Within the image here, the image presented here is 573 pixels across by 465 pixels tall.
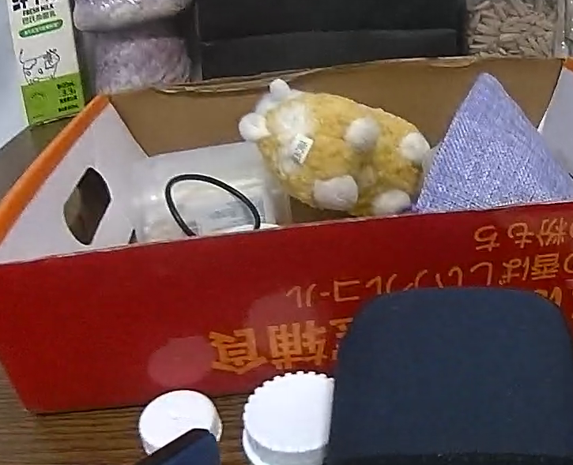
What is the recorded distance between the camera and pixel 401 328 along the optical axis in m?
0.169

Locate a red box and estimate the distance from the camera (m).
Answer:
[271,313], 0.200 m

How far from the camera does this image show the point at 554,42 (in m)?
0.551

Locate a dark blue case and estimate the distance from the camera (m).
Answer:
(453,439), 0.133 m

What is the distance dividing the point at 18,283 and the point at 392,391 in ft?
0.427

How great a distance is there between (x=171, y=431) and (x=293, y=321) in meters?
0.058

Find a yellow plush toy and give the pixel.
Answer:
[334,155]

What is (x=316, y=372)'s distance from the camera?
0.704 ft

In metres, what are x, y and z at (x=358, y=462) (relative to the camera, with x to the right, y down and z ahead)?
(0.016, 0.055, 0.135)

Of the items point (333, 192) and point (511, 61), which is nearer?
point (333, 192)

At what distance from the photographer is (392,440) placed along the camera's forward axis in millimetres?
137

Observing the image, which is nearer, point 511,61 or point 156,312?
point 156,312

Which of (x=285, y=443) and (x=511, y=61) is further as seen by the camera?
(x=511, y=61)

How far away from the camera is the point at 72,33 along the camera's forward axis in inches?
23.76

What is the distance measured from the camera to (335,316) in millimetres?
202

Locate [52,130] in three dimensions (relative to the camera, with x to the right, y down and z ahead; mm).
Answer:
(-259, -113, 607)

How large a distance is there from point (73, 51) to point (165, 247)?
20.39 inches

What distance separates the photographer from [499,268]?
0.195 m

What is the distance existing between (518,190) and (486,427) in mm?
156

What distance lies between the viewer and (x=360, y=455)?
13.6cm

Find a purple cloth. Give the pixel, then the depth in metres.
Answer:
(492,155), 0.268 metres
